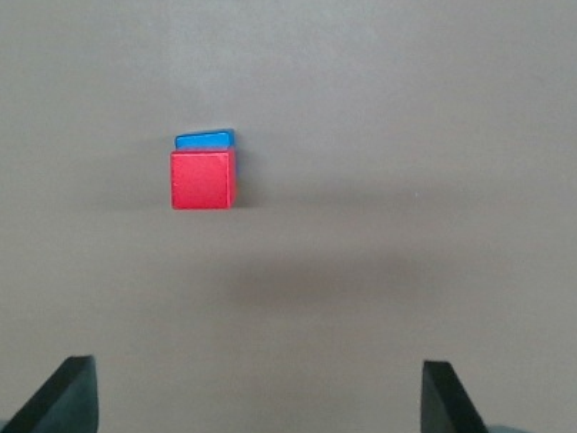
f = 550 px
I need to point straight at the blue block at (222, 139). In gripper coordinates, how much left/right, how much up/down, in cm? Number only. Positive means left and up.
(5.8, 4.8)

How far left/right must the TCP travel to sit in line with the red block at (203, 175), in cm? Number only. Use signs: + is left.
6.7

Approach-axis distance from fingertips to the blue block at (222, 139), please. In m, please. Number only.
0.352

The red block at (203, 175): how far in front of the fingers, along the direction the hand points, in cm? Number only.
29.9

